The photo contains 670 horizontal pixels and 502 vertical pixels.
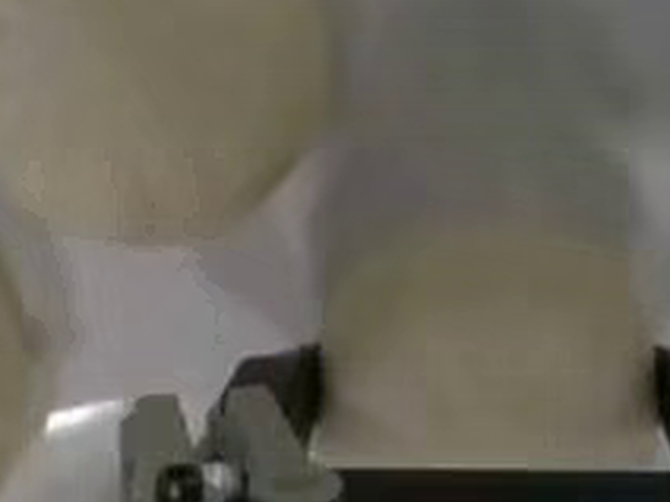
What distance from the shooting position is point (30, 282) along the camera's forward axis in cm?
24.3

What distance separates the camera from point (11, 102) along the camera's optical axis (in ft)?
0.714

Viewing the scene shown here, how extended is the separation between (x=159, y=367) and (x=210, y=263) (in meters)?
0.026

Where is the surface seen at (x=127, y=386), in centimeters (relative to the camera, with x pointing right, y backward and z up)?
(-4.6, -24.7, -3.0)

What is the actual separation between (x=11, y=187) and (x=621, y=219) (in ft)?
0.446

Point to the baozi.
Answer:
(488, 329)

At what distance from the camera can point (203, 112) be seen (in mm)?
217

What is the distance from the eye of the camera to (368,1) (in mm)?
234

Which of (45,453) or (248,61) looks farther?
(45,453)

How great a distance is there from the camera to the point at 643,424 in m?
0.218

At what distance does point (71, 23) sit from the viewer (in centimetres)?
21.3

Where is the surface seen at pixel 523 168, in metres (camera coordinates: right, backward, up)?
(0.044, -0.240, 0.019)

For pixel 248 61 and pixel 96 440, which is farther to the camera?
pixel 96 440

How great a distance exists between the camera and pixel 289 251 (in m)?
0.244

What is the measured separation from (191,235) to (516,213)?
7.5cm

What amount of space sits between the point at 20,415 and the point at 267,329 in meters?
0.055

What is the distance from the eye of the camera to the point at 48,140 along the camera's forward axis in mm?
218
